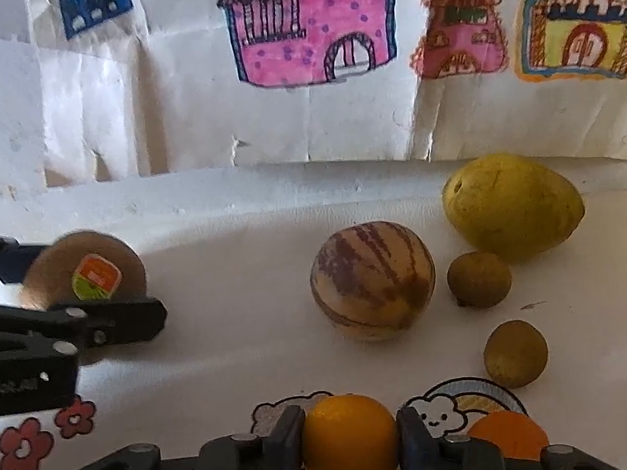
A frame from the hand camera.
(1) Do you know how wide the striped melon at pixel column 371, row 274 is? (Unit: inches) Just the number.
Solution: 1.9
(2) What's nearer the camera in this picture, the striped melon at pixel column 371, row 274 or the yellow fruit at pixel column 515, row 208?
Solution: striped melon
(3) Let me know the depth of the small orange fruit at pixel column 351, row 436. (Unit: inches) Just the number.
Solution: 4.9
